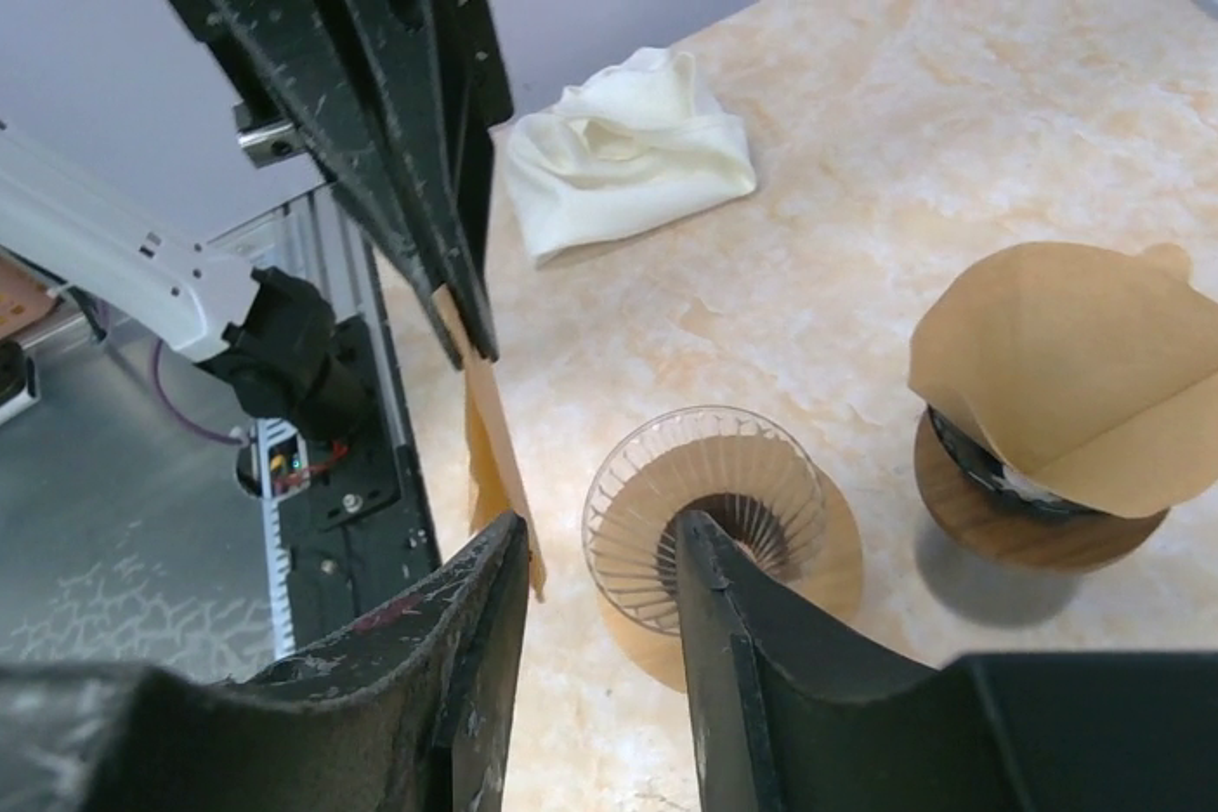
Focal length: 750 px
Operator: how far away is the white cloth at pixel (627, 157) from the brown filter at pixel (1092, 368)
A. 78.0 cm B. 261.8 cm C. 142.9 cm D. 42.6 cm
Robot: D.
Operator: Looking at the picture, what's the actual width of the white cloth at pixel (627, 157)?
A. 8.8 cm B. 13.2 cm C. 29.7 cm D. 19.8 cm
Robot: D.
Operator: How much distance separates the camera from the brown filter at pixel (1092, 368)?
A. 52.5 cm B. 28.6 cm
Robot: B.
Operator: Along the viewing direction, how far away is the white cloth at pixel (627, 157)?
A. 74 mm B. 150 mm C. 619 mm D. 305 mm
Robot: C.
